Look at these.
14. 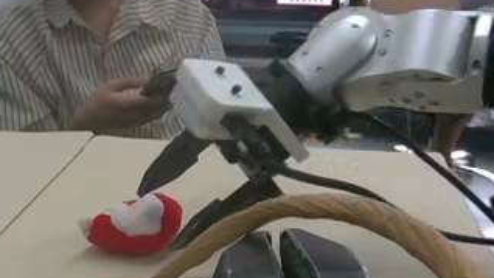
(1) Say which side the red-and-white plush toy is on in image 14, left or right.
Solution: left
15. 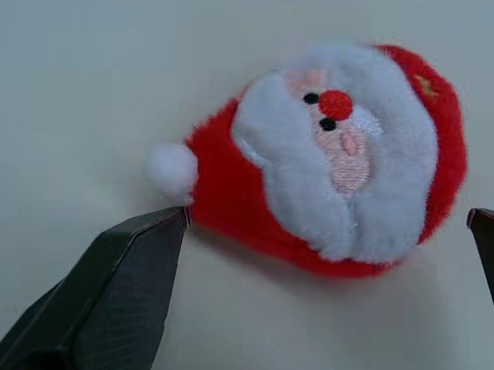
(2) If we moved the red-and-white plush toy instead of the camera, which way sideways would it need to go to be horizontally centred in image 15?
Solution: left
